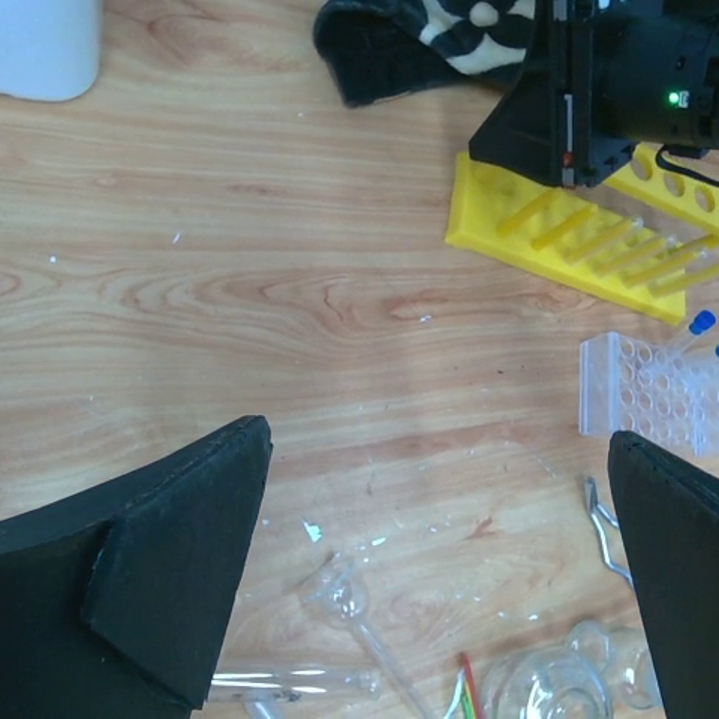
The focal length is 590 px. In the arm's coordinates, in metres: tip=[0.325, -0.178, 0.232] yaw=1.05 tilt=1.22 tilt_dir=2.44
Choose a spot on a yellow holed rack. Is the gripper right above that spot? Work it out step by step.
Yellow holed rack: at (544, 231)
Spot straight below the gripper: (271, 495)
Offset right in the image ≈ 0.179 m
Offset up in the image ≈ 0.208 m
Image right, in the arm's axes = (cos(yaw), sin(yaw)) = (cos(1.05), sin(1.05)) = (0.498, 0.867)
Image up, in the arm's axes = (-sin(yaw), cos(yaw)) = (-0.867, 0.498)
Move = offset right · image right + offset up · image up = 0.179 · (0.498, 0.867) + 0.208 · (-0.867, 0.498) = (-0.091, 0.259) m
Goal = tip + move = (0.325, -0.178) + (-0.091, 0.259) = (0.234, 0.081) m
Distance to move = √((-0.091)² + 0.259²) = 0.275 m
Lined up (within 0.02 m)? 0.275 ≥ 0.02, so no
